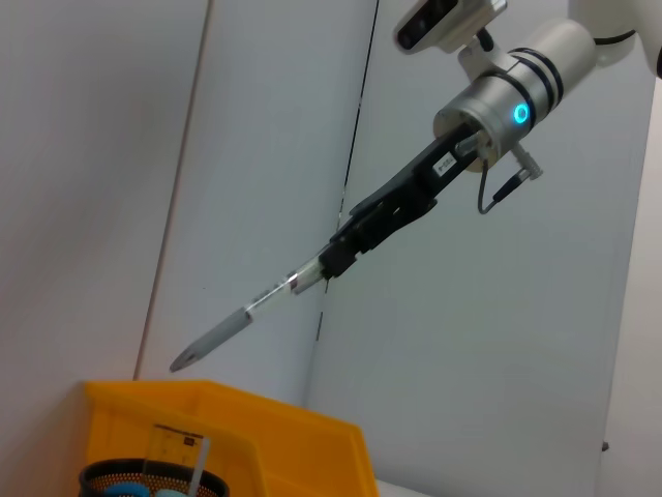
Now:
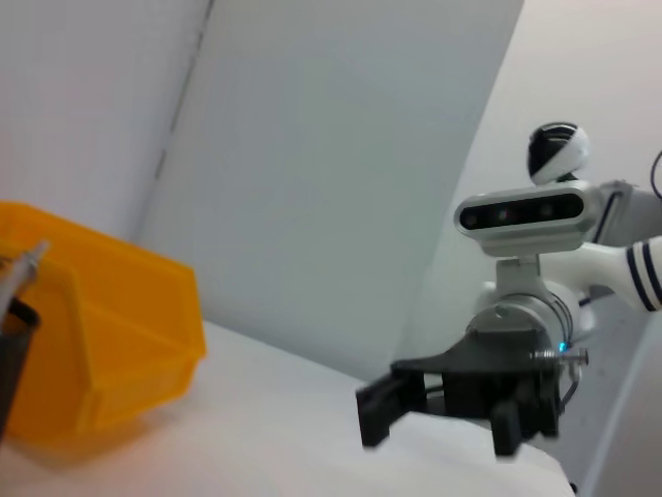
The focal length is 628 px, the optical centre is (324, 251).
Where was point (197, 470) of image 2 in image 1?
out of view
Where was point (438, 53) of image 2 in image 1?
[571, 181]
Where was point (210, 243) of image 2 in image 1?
[374, 398]
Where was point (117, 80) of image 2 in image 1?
[275, 260]
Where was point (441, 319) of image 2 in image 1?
[645, 456]
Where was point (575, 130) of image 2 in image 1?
out of view
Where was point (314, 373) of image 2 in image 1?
out of view
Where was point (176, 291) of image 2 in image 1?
[346, 451]
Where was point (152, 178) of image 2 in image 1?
[314, 342]
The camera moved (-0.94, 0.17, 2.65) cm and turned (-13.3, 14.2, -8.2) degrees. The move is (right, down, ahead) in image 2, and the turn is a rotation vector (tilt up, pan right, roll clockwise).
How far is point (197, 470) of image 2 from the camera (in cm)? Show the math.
Match in image 1: out of view, so can't triangulate
Depth by eye ~ 44.7 cm
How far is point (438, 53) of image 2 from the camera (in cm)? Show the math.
Match in image 1: (571, 181)
Lens distortion: small
Corrected for the turn = (571, 181) rotated by (13.3, -14.2, 8.2) degrees = (429, 62)
Parallax in x = 429 - 438 = -9 px, too small to triangulate
Depth by eye ~ 81.2 cm
